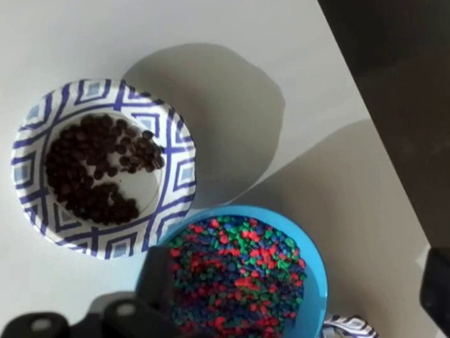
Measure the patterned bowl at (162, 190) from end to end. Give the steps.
Physical size ≈ 14.9 cm
Endpoints: (19, 128), (187, 210)
Apparent size = √((187 - 19)² + (210 - 128)²) = 187 px
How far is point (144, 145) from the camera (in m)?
0.421
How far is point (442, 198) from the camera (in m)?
1.495
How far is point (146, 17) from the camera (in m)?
0.405
